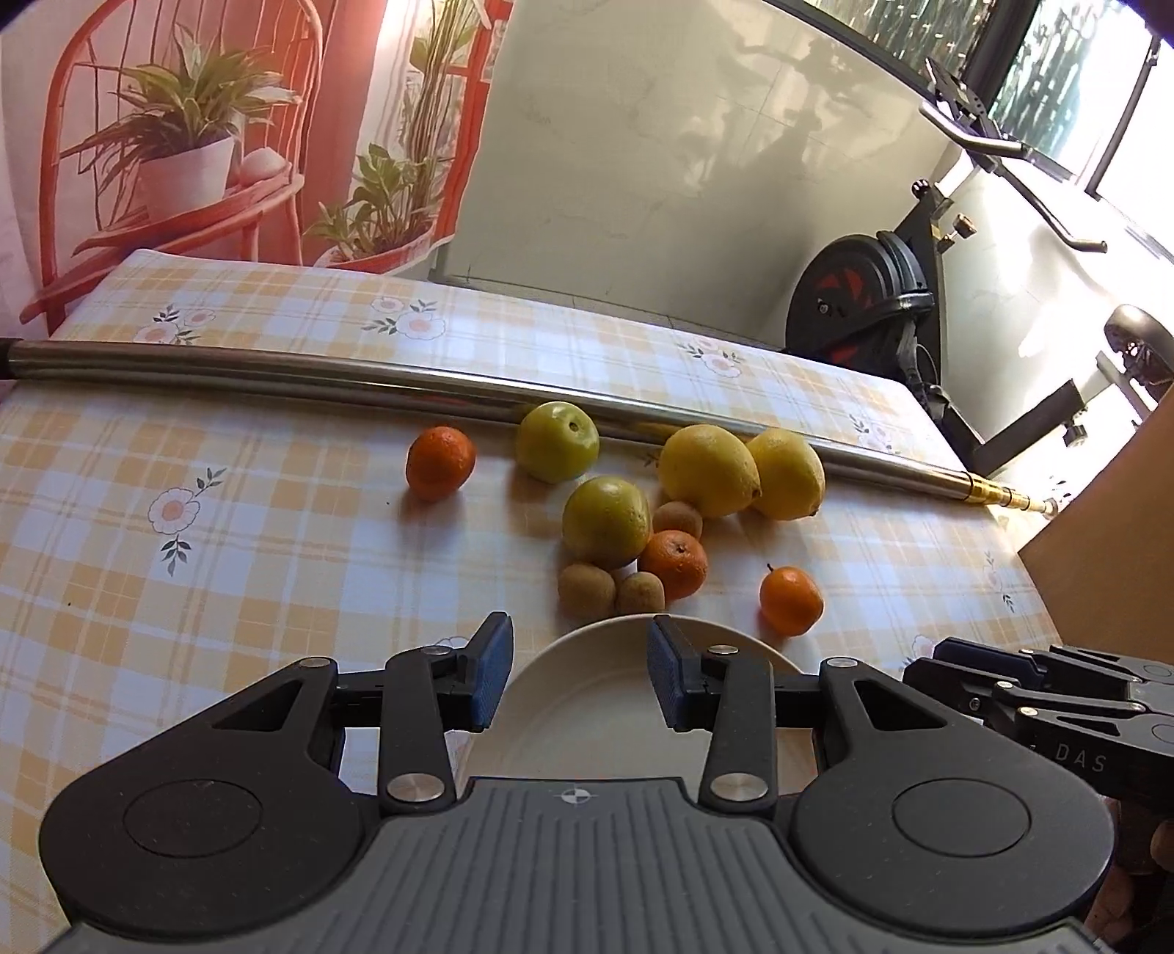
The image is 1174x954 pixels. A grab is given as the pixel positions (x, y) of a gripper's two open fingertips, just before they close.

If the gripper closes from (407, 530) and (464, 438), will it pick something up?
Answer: Yes

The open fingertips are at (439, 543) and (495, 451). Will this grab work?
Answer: No

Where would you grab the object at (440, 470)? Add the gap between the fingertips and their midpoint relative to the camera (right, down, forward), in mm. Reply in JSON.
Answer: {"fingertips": [[387, 473], [487, 487]], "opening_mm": 56, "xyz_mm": [-76, -9, 292]}

